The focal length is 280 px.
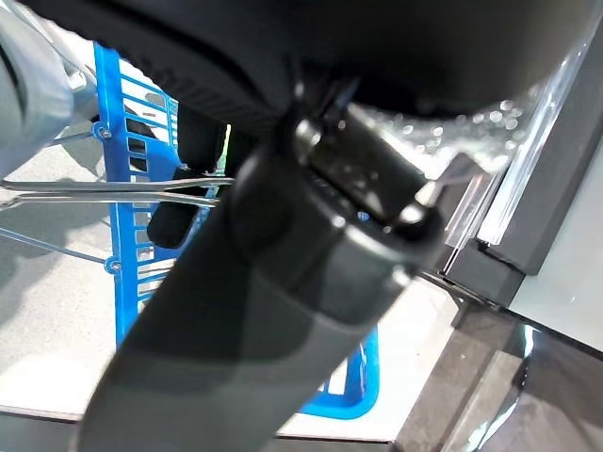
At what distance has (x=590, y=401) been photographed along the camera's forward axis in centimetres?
76.1

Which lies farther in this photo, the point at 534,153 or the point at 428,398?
the point at 428,398

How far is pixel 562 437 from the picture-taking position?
0.79 m

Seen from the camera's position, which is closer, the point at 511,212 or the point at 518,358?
the point at 511,212

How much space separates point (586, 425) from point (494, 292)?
1.589 ft

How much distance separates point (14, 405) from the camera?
19.30 inches

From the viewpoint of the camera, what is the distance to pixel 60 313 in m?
0.49

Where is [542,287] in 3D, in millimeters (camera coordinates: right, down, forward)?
(625, 129, 735)

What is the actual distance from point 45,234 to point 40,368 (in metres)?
0.25

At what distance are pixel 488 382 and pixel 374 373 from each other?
81.8cm

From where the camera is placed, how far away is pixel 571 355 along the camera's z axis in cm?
78.7

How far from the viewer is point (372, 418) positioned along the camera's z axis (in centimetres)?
89.0

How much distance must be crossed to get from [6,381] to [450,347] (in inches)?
43.53

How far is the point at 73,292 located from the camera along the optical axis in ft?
1.60

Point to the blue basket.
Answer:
(132, 254)

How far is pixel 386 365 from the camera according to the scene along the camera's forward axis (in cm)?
85.8

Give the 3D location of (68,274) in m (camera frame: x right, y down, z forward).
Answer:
(-0.401, 0.061, 0.479)

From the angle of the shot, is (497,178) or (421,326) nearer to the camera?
(497,178)
